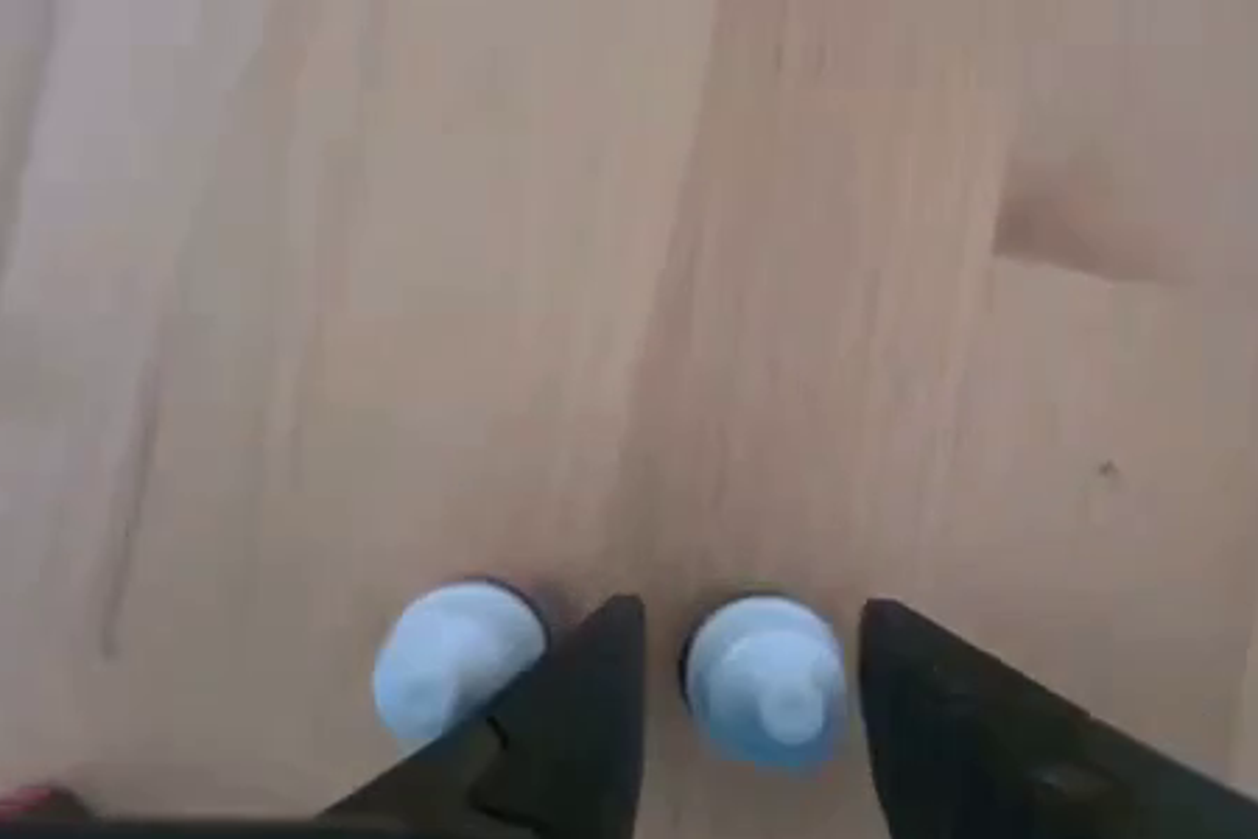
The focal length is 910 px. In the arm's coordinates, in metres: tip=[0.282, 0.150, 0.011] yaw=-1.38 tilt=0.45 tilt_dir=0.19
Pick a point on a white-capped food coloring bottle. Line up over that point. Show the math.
White-capped food coloring bottle: at (761, 680)
Spot straight below the gripper: (751, 659)
Offset right in the image ≈ 0.000 m
Offset up in the image ≈ -0.001 m
Image right, in the arm's axes = (cos(yaw), sin(yaw)) = (cos(-1.38), sin(-1.38)) = (0.190, -0.982)
Image up, in the arm's axes = (-sin(yaw), cos(yaw)) = (0.982, 0.190)
Move = offset right × image right + offset up × image up = 0.000 × (0.190, -0.982) + (-0.001) × (0.982, 0.190) = (-0.001, 0.000) m
Target = tip + move = (0.282, 0.150) + (-0.001, 0.000) = (0.281, 0.150) m
Distance to move = √((-0.001)² + 0.000²) = 0.001 m
Lined up before moving (within 0.02 m)? 0.001 < 0.02, so yes
